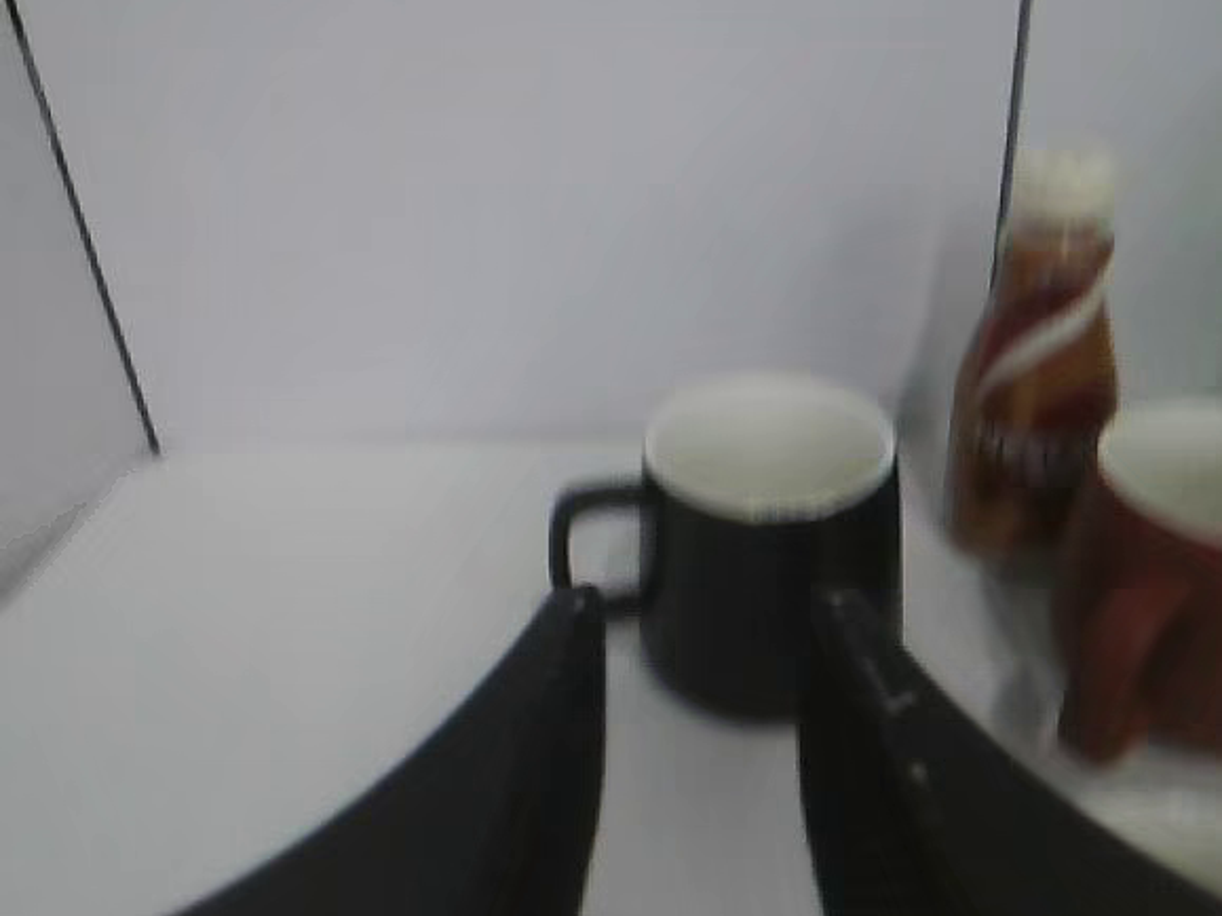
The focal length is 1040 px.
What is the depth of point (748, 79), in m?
0.415
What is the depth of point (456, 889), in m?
0.064
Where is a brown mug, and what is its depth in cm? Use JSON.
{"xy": [1204, 594], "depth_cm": 28.4}
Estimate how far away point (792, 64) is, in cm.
41.3
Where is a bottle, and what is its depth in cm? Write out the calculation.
Position in the image: (1035, 397)
Edges: (991, 559), (1101, 154)
Apparent size = √((1101 - 991)² + (559 - 154)²) = 420 px
Physical size ≈ 15.4 cm
Depth = focal length × physical size / apparent size = 1040 × 15.4 / 420 = 38.1 cm
